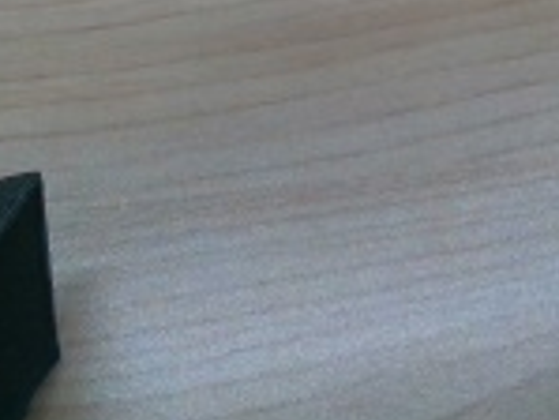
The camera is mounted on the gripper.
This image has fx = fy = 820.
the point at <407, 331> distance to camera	11 cm
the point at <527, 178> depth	12 cm
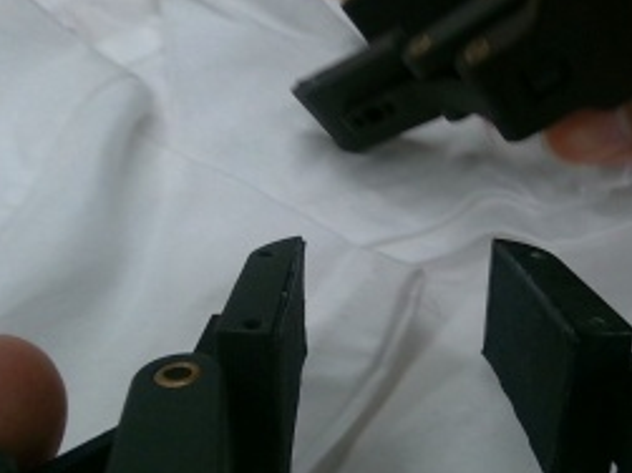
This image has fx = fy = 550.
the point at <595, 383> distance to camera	7 cm
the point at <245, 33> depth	20 cm
